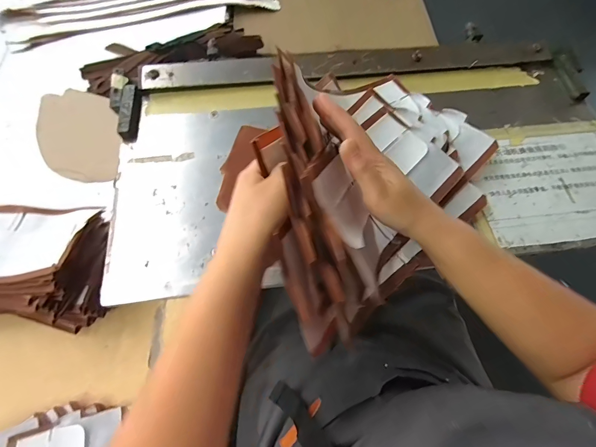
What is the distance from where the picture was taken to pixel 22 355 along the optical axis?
1.371ft

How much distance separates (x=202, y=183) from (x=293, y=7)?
599mm

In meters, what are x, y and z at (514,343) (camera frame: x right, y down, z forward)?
(0.203, 0.113, 0.299)

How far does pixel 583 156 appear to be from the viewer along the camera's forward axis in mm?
399

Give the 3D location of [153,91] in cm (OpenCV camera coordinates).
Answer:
(-19.3, -17.7, 42.8)

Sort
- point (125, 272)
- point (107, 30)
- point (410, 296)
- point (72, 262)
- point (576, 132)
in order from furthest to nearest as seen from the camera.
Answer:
1. point (107, 30)
2. point (410, 296)
3. point (576, 132)
4. point (72, 262)
5. point (125, 272)

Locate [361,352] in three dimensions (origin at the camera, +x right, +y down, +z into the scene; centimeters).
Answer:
(9.1, 18.5, 45.7)

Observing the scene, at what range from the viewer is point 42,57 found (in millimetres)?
641

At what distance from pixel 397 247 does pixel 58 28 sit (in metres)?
0.83

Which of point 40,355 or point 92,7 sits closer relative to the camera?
point 40,355

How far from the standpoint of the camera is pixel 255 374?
0.47 metres

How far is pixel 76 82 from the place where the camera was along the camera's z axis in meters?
0.61

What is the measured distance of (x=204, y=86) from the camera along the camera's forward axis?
43.7 centimetres

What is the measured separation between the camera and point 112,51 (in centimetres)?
65.2

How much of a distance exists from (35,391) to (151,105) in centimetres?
38.7

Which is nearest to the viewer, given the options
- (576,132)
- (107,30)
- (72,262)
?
(72,262)

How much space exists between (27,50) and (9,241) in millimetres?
513

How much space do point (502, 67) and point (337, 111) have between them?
0.36 meters

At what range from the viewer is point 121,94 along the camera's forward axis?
1.378 ft

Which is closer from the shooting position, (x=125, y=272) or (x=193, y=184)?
(x=125, y=272)

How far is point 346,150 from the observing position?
9.94 inches

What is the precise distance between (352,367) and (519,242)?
0.26 metres

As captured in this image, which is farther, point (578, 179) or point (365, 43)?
point (365, 43)
